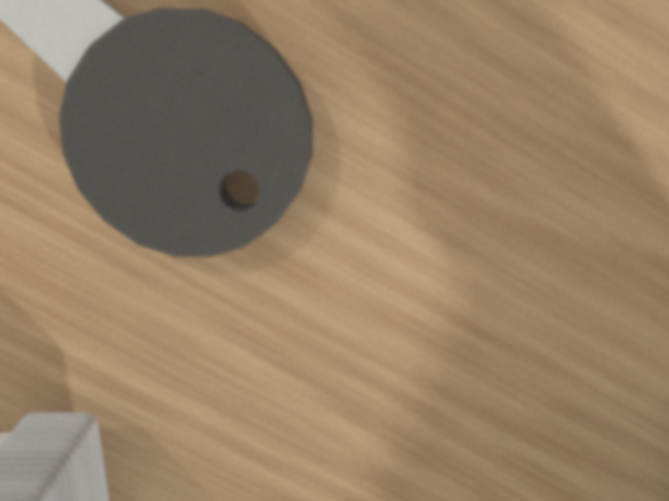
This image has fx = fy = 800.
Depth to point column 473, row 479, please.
roughly 8.8cm
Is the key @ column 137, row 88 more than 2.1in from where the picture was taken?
yep
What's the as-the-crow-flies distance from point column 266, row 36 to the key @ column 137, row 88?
roughly 1.3cm
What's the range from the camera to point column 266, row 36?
roughly 7.6cm
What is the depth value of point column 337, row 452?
roughly 8.8cm
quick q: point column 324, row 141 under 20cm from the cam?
yep
